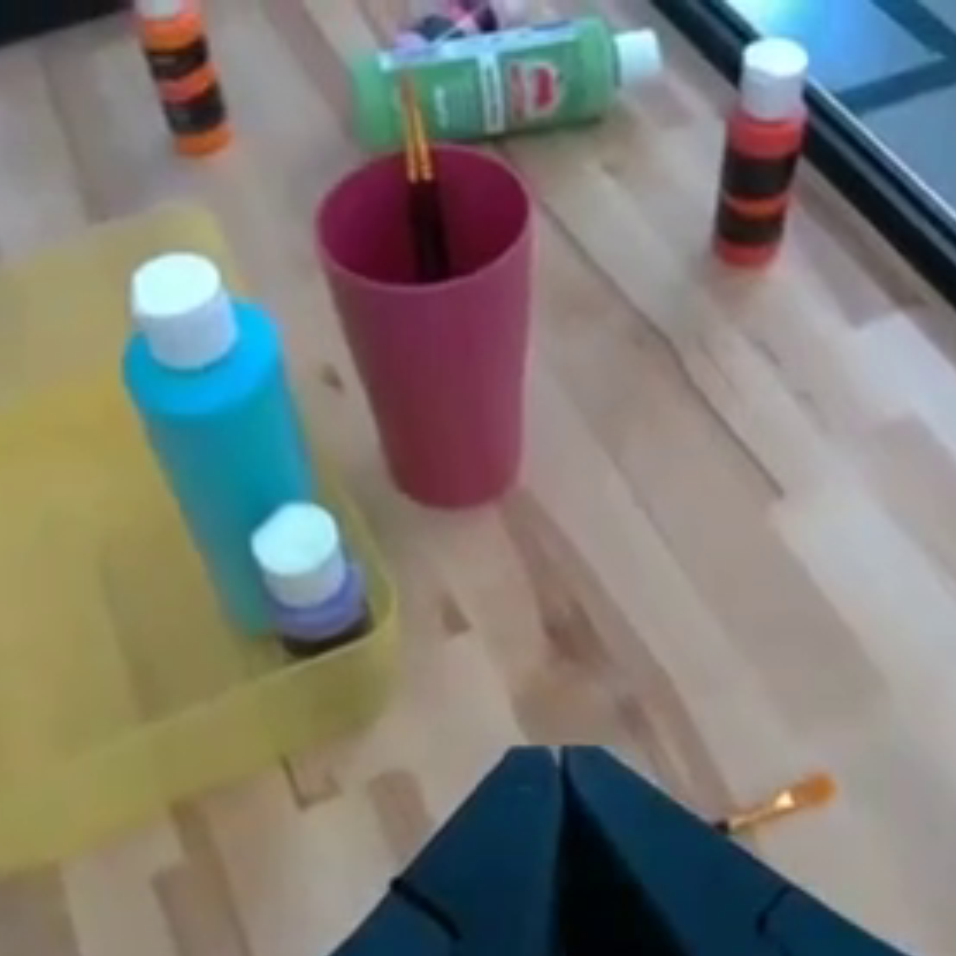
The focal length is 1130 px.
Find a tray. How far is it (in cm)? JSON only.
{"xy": [12, 602], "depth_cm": 46.9}
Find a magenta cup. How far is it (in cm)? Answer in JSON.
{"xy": [433, 319], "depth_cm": 37.5}
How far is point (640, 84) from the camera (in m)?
0.625
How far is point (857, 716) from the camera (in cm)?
41.2
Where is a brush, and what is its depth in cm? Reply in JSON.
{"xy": [415, 160], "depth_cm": 40.1}
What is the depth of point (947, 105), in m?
1.933
